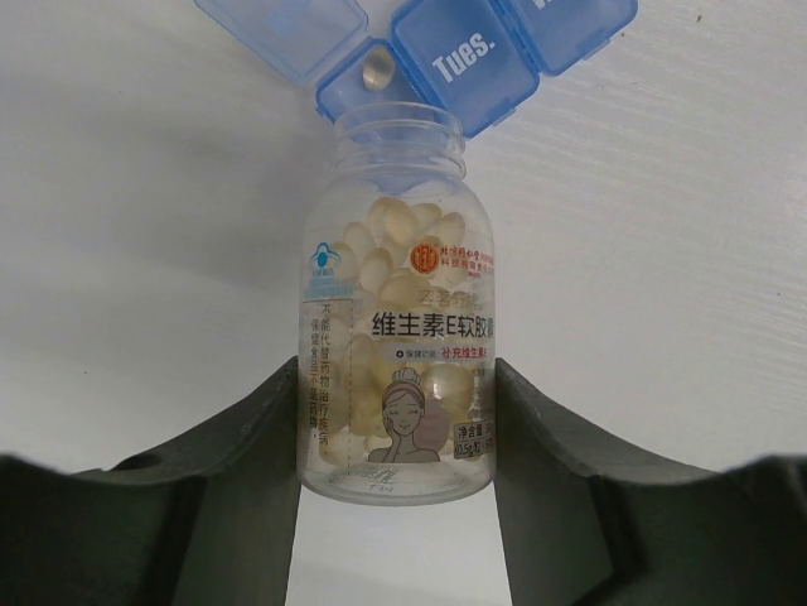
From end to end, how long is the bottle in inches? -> 3.6 in end to end.
